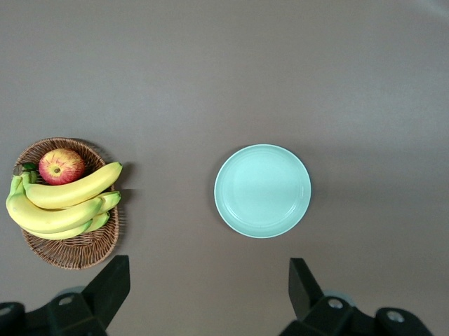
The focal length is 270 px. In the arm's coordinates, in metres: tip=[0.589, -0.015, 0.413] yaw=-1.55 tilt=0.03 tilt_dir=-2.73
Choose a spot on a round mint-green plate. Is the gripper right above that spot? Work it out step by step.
Round mint-green plate: at (262, 192)
Going straight down, the gripper lands at: (219, 178)
Error right in the picture ≈ 0.091 m
Error up in the picture ≈ -0.033 m
Picture right, in the arm's axes = (cos(yaw), sin(yaw)) = (cos(-1.55), sin(-1.55)) = (0.021, -1.000)
Picture up, in the arm's axes = (-sin(yaw), cos(yaw)) = (1.000, 0.021)
Move = error right × picture right + error up × picture up = 0.091 × (0.021, -1.000) + (-0.033) × (1.000, 0.021) = (-0.031, -0.092) m
Goal = tip + move = (0.589, -0.015) + (-0.031, -0.092) = (0.558, -0.107) m
Distance to move = √((-0.031)² + (-0.092)²) = 0.097 m
Lined up (within 0.02 m)? 0.097 ≥ 0.02, so no
